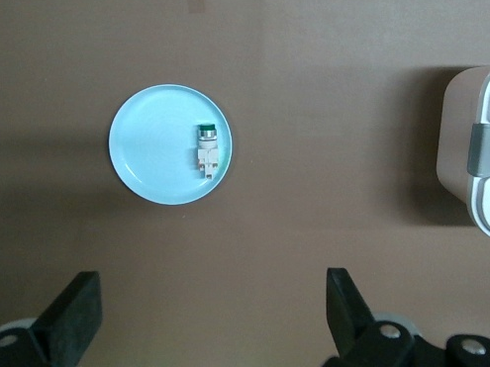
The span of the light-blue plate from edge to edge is 18.7 centimetres.
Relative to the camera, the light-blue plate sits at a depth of 58.6 centimetres.
